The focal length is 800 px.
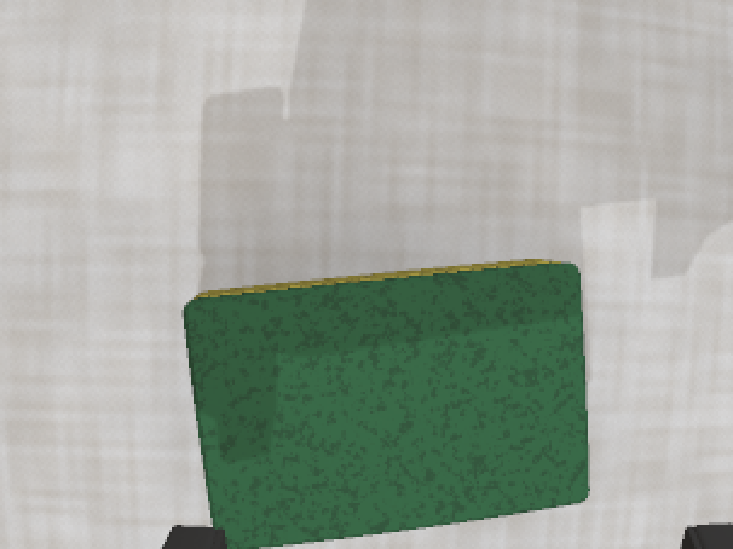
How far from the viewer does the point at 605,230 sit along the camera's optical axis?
0.20 m

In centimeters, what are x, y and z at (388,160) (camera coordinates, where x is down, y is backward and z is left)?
(-2.8, -19.3, -0.5)

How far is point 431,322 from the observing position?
0.17 meters

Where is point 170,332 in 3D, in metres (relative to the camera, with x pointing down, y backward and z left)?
(0.014, -0.190, 0.047)

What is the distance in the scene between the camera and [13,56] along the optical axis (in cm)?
18.2

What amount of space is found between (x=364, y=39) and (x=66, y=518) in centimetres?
14.2

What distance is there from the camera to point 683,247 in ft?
0.67

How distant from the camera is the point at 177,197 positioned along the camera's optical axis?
0.19 metres

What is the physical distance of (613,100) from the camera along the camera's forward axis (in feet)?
0.65

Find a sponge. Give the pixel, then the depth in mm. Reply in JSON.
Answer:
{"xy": [390, 400], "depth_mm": 169}

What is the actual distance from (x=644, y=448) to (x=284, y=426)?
102 millimetres

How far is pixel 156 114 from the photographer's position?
18.7cm

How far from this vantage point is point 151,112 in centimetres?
18.7
